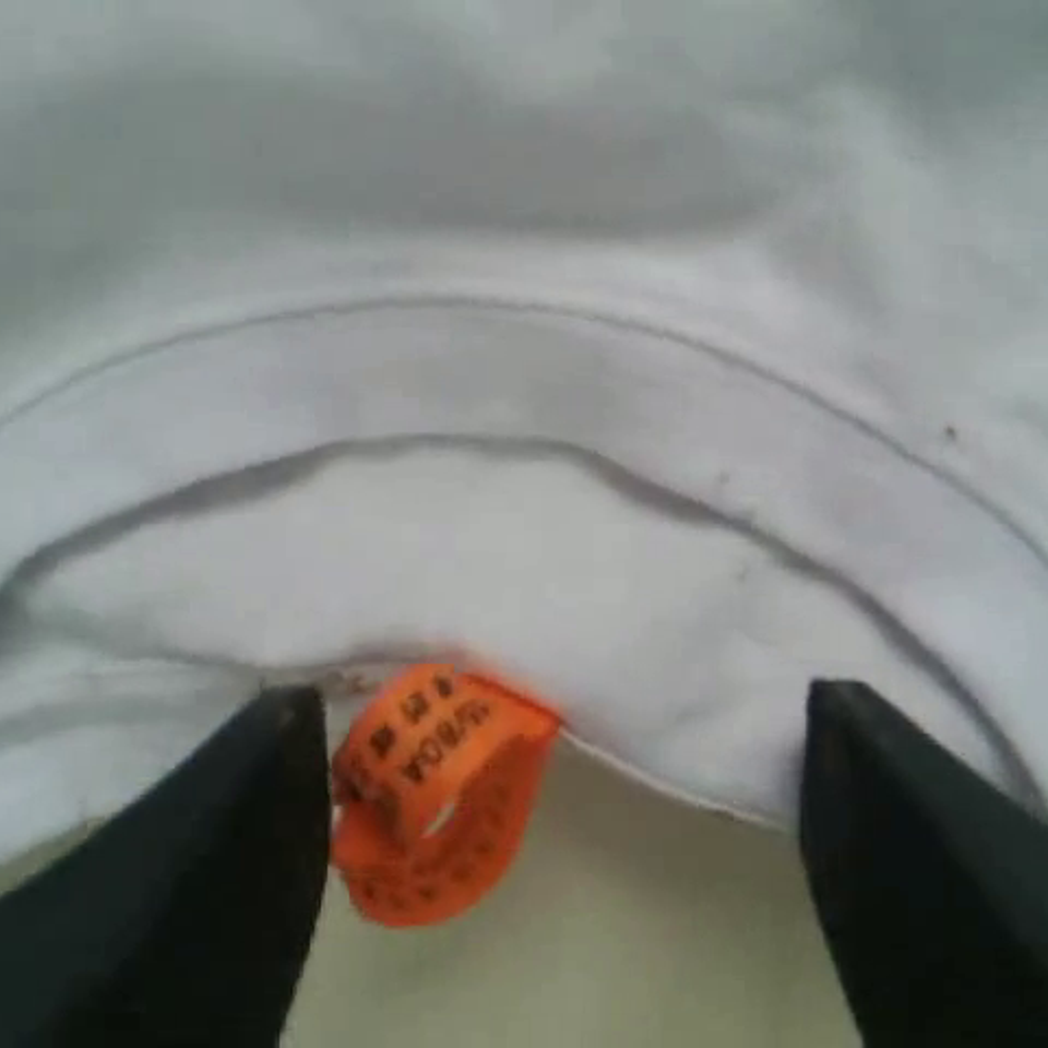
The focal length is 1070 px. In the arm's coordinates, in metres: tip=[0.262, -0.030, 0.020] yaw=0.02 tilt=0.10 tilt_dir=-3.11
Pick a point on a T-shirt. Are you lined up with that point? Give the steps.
T-shirt: at (677, 361)
Going straight down, the gripper lands at: (588, 638)
Gap right in the image ≈ 0.011 m
Gap up in the image ≈ 0.037 m
Image right, in the arm's axes = (cos(yaw), sin(yaw)) = (cos(0.02), sin(0.02)) = (1.000, 0.020)
Image up, in the arm's axes = (-sin(yaw), cos(yaw)) = (-0.020, 1.000)
Move = gap right · image right + gap up · image up = 0.011 · (1.000, 0.020) + 0.037 · (-0.020, 1.000) = (0.010, 0.037) m
Goal = tip + move = (0.262, -0.030) + (0.010, 0.037) = (0.272, 0.007) m
Length of the move = √(0.010² + 0.037²) = 0.038 m
Lined up (within 0.02 m)? 0.038 ≥ 0.02, so no
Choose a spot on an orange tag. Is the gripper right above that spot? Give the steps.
Orange tag: at (439, 765)
Going straight down, the gripper lands at: (588, 638)
Gap right in the image ≈ -0.017 m
Gap up in the image ≈ -0.010 m
Image right, in the arm's axes = (cos(yaw), sin(yaw)) = (cos(0.02), sin(0.02)) = (1.000, 0.020)
Image up, in the arm's axes = (-sin(yaw), cos(yaw)) = (-0.020, 1.000)
Move = gap right · image right + gap up · image up = -0.017 · (1.000, 0.020) + (-0.010) · (-0.020, 1.000) = (-0.017, -0.010) m
Goal = tip + move = (0.262, -0.030) + (-0.017, -0.010) = (0.245, -0.040) m
Length of the move = √((-0.017)² + (-0.010)²) = 0.01972 m
Lined up (within 0.02 m)? 0.01972 < 0.02, so yes
